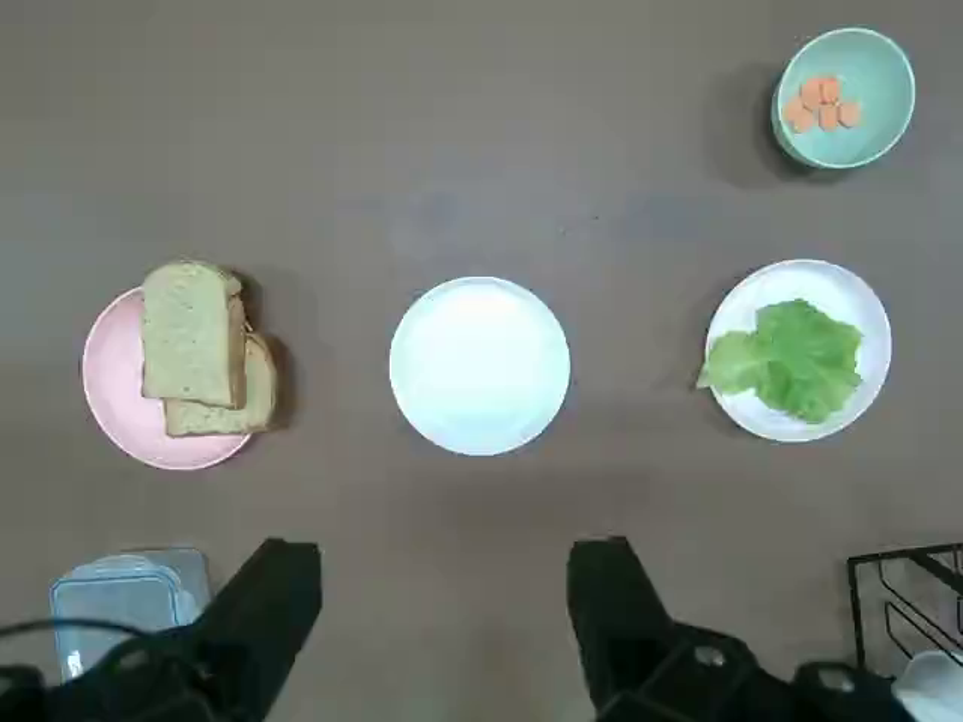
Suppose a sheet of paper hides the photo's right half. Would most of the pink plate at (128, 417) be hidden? no
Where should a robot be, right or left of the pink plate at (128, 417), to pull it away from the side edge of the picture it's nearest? right
